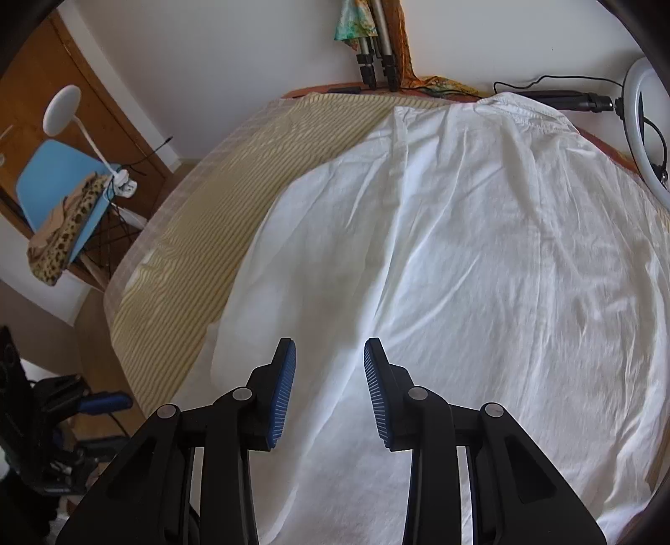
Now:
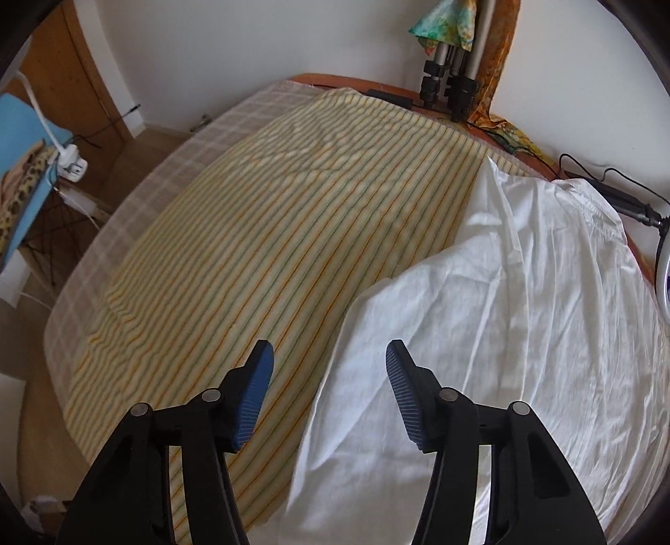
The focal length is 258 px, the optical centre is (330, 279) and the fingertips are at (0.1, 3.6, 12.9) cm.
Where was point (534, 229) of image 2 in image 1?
[442, 133]
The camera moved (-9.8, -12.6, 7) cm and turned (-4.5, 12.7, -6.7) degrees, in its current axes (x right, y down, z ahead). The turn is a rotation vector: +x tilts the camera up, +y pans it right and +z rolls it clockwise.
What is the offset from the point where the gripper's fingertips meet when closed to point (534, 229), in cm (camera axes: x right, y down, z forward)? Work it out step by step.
Match in image 1: (442, 133)
Lens distortion: too large to triangulate
Estimated depth ~ 17.9 cm
Right of the camera ~ 18.9 cm
Down from the camera ~ -4.6 cm
Offset = (right, down, depth) - fingertips = (18.9, -4.6, 17.9) - (0.1, 3.6, 12.9) = (18.8, -8.2, 5.0) cm
Between the fingers? no
